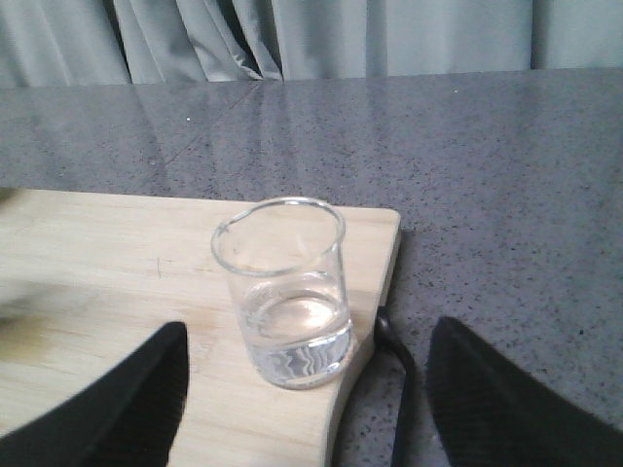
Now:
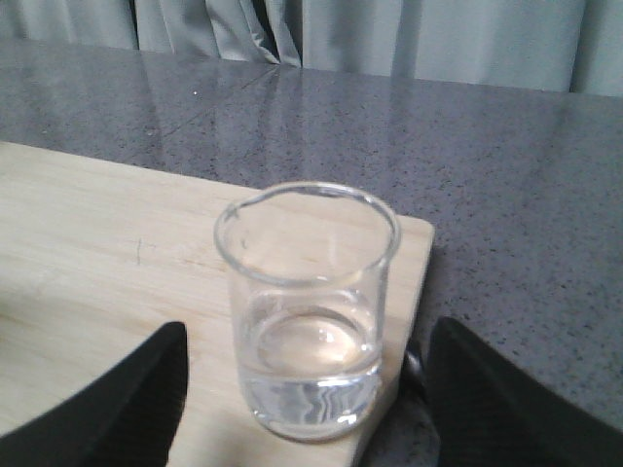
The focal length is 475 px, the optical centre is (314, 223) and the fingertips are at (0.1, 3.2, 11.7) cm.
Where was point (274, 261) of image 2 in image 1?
[259, 260]
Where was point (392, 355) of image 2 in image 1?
[365, 320]
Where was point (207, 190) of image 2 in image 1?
[209, 208]
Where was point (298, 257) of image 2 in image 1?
[277, 254]
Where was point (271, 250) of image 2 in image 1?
[256, 252]
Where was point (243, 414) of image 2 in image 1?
[253, 376]
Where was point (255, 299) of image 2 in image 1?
[251, 290]
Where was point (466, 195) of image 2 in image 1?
[433, 181]
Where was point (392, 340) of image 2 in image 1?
[365, 308]
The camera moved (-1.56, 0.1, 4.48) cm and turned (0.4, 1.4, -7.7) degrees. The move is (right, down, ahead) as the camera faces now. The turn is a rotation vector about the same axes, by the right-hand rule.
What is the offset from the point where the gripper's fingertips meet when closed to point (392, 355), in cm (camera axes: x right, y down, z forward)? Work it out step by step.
In image 1: (365, 320)
Lens distortion: small
With the camera's turn undone = (365, 320) rotated by (-0.4, -1.4, 7.7) degrees = (340, 328)
Parallax in x = 340 - 392 = -52 px
Pixels from centre = 340 - 314 = 26 px
Depth = (focal length × move right - pixels from centre × move ahead) / parallax = (475 × (-1.56) - 26 × 4.48) / (-52) = (-741 - 116.48) / (-52) = -857.48 / (-52) = 16.5 cm
Right of the camera = (x - centre x) × depth / focal length = (392 - 314) × 16.5 / 475 = 2.7 cm
Down from the camera = (y - centre y) × depth / focal length = (355 - 223) × 16.5 / 475 = 4.6 cm
From the fingertips = (right, down, depth) - fingertips = (2.7, 4.6, 16.5) - (0.1, 3.2, 11.7) = (2.6, 1.4, 4.8) cm
Between the fingers? no
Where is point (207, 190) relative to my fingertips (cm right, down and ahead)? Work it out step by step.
In image 1: (209, 208)
Lens distortion: small
With the camera's turn undone = (209, 208) rotated by (-0.4, -1.4, 7.7) degrees = (200, 196)
Parallax in x = 200 - 207 = -7 px, too small to triangulate
Depth ≈ 26.5 cm
Right of the camera = (x - centre x) × depth / focal length = (207 - 314) × 26.5 / 475 = -6.0 cm
Down from the camera = (y - centre y) × depth / focal length = (190 - 223) × 26.5 / 475 = -1.8 cm
From the fingertips = (right, down, depth) - fingertips = (-6.0, -1.8, 26.5) - (0.1, 3.2, 11.7) = (-6.1, -5.0, 14.8) cm
Between the fingers? no
